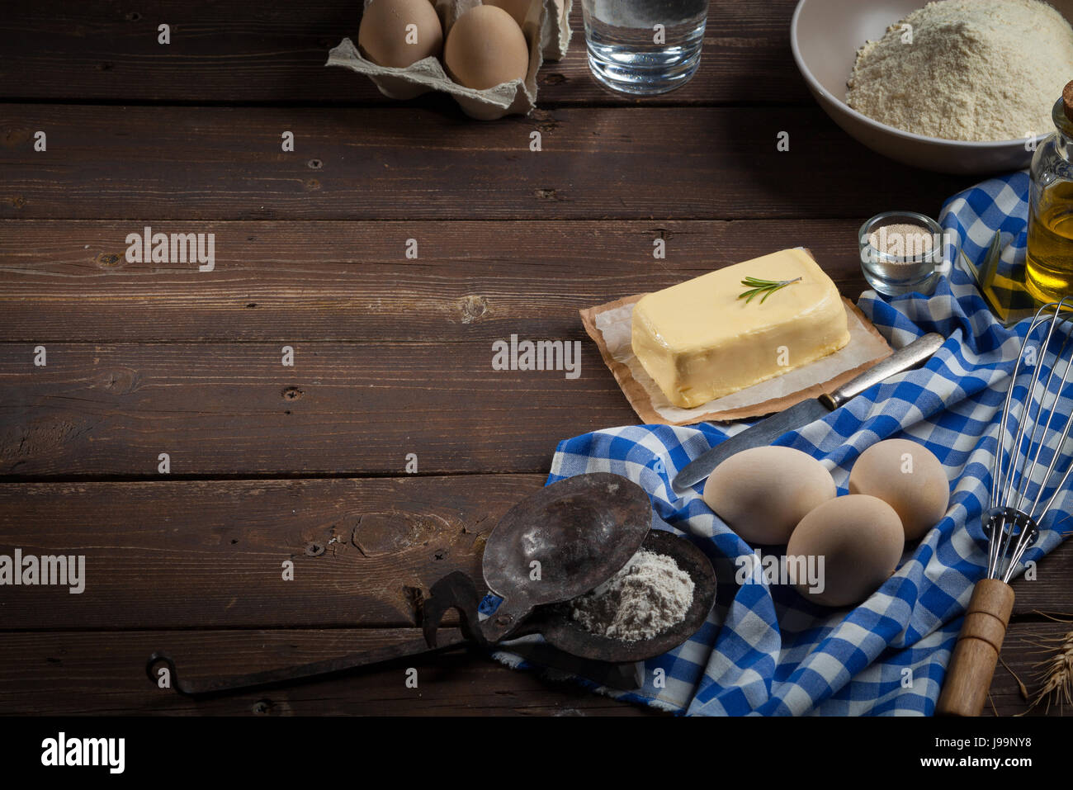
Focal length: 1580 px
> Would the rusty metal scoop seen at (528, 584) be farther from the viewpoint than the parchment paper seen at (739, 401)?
no
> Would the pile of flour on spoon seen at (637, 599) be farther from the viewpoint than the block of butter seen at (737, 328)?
no
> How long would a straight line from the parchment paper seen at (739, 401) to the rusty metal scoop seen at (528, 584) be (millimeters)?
159 millimeters
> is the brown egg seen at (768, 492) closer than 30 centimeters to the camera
no
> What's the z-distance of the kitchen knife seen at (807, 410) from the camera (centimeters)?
73 centimeters
